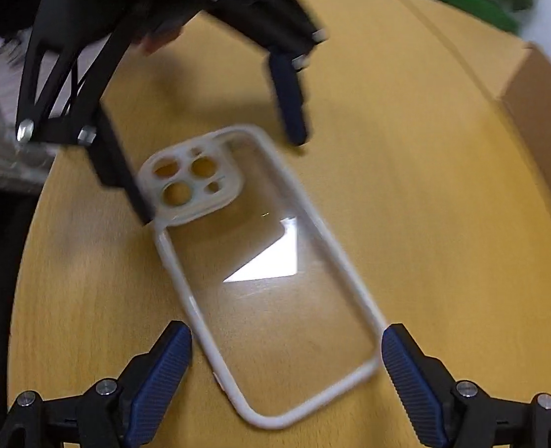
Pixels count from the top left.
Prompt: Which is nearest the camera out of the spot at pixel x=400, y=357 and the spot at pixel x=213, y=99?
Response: the spot at pixel x=400, y=357

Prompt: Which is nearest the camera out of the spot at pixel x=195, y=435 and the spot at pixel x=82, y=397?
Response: the spot at pixel x=82, y=397

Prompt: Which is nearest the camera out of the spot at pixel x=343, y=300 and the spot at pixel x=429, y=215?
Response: the spot at pixel x=343, y=300

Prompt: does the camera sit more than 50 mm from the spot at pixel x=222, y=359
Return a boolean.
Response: true

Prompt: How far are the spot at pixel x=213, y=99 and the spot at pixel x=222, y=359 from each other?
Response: 165 mm

